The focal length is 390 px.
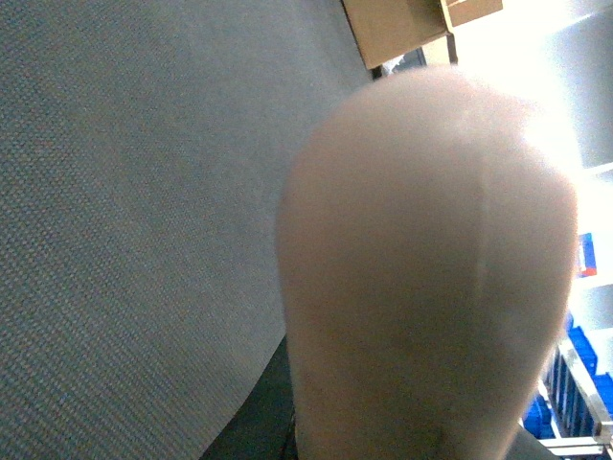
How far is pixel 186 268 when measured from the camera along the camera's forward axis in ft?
0.641

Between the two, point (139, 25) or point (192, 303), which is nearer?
point (192, 303)

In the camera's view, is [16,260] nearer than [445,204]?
No

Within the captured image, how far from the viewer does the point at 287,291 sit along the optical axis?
0.056 metres

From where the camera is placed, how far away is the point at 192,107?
24.8 centimetres

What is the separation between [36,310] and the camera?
0.128 meters

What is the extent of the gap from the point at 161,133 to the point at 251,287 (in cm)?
10.3

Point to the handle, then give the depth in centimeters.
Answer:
(430, 267), 4.4 centimeters

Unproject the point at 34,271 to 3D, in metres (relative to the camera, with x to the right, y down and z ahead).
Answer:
(-0.096, 0.012, 0.131)

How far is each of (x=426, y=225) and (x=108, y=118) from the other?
18.5cm

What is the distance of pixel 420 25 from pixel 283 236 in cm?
119.6

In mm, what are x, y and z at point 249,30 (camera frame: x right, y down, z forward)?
(-68, -213, 395)

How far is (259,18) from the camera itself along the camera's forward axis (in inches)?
17.20

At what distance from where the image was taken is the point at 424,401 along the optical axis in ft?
0.164

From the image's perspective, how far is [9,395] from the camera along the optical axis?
0.116 meters

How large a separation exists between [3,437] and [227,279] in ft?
0.398

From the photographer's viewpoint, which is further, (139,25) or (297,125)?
(297,125)

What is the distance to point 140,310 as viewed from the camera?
16.3cm
